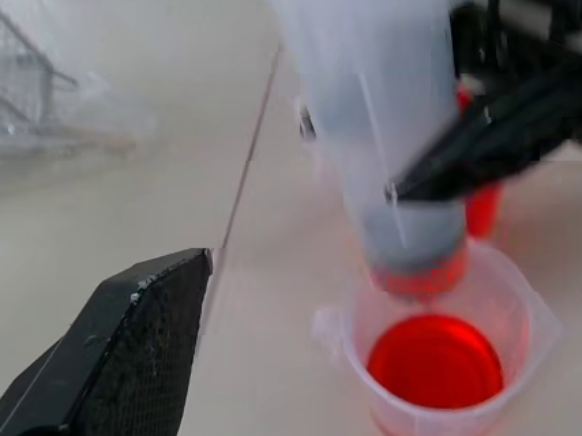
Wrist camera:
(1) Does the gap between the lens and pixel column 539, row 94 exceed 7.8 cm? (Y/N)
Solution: Y.
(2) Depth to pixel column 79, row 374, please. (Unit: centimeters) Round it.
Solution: I'd estimate 6 cm.
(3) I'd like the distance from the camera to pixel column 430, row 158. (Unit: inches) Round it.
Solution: Close to 5 in.
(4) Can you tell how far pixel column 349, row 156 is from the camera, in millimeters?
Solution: Pixel column 349, row 156 sits about 140 mm away.
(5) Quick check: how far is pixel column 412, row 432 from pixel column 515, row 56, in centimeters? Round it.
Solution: The distance is about 16 cm.
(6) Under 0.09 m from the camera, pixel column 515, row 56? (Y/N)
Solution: N.
